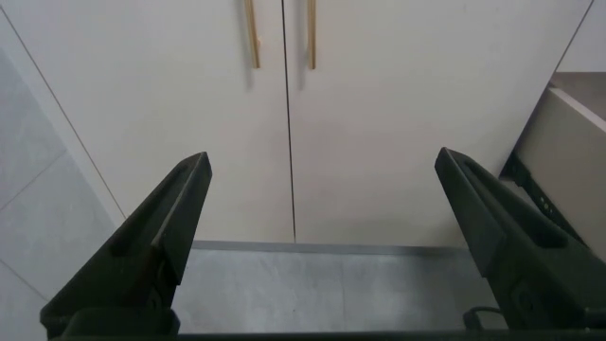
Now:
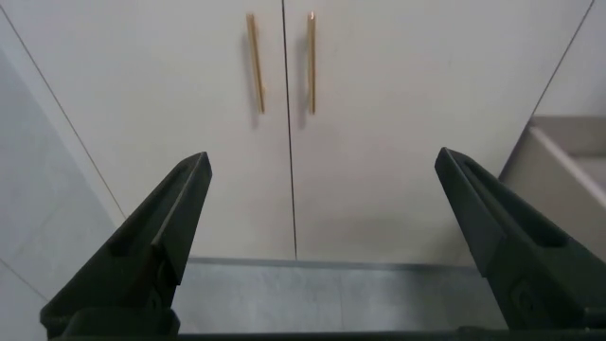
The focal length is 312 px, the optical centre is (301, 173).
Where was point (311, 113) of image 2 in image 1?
[311, 70]
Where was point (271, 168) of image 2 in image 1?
[267, 136]
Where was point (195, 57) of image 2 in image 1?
[181, 2]
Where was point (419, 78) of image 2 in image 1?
[431, 28]
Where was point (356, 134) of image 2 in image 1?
[360, 96]
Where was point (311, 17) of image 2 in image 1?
out of view
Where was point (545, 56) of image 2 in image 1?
[574, 0]
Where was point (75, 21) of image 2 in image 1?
out of view
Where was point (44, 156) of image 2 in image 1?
[15, 121]
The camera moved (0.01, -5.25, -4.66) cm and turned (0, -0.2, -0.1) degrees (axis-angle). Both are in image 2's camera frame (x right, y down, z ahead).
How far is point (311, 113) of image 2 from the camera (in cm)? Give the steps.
Same point in image 1: (311, 70)
Lens distortion: small
Without the rotation = (311, 70) rotated by (0, 0.2, 0.1) degrees = (312, 70)
Disparity in y = 70 - 113 = -43 px
Pixels from centre = 70 - 173 = -103 px
Depth = (focal length * move down - pixels from centre * move ahead) / disparity = (312 * (-5.25) - (-103) * (-4.66)) / (-43) = (-1638 - 479.98) / (-43) = -2117.98 / (-43) = 49.3 cm
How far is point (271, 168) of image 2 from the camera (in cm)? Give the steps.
Same point in image 1: (267, 136)
Lens distortion: small
Without the rotation = (267, 136) rotated by (0, 0.2, 0.1) degrees = (268, 136)
Disparity in y = 136 - 168 = -32 px
Pixels from centre = 136 - 173 = -37 px
Depth = (focal length * move down - pixels from centre * move ahead) / disparity = (312 * (-5.25) - (-37) * (-4.66)) / (-32) = (-1638 - 172.42) / (-32) = -1810.42 / (-32) = 56.6 cm
